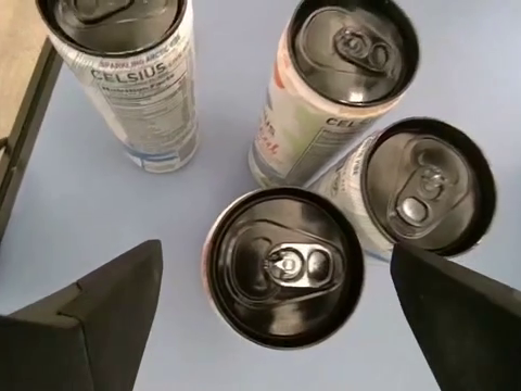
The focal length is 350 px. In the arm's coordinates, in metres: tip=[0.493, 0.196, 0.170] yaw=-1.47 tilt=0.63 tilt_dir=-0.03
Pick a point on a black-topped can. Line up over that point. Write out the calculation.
Black-topped can: pixel (283, 267)
Where the gripper would land: (280, 259)
Error right in the picture ≈ 0.001 m
Error up in the picture ≈ -0.002 m
Picture right, in the arm's axes = (cos(yaw), sin(yaw)) = (cos(-1.47), sin(-1.47)) = (0.101, -0.995)
Picture up, in the arm's axes = (-sin(yaw), cos(yaw)) = (0.995, 0.101)
Move = error right · picture right + error up · picture up = 0.001 · (0.101, -0.995) + (-0.002) · (0.995, 0.101) = (-0.002, -0.001) m
Target = tip + move = (0.493, 0.196) + (-0.002, -0.001) = (0.491, 0.195) m
Distance to move = √((-0.002)² + (-0.001)²) = 0.002 m
Lined up to begin with (within 0.02 m)? 0.002 < 0.02, so yes
